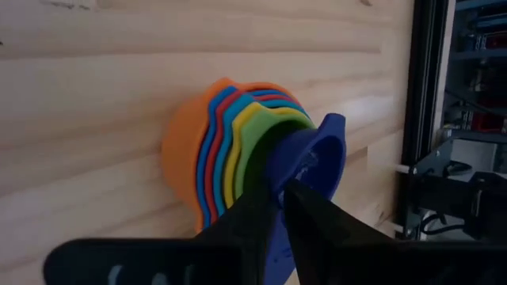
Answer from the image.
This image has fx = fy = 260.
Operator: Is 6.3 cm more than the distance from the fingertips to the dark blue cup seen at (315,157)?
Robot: yes
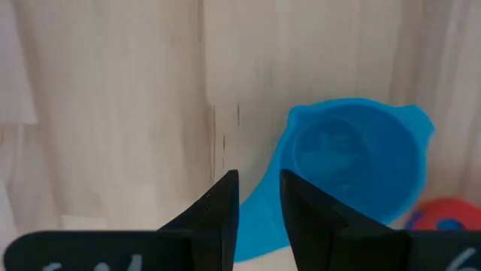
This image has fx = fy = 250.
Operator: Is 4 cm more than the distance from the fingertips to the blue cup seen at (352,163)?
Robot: no
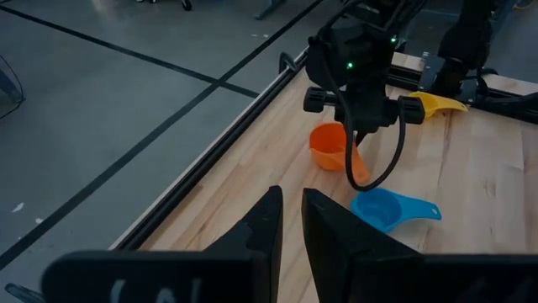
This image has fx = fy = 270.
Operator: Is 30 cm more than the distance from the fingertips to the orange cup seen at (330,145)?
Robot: no
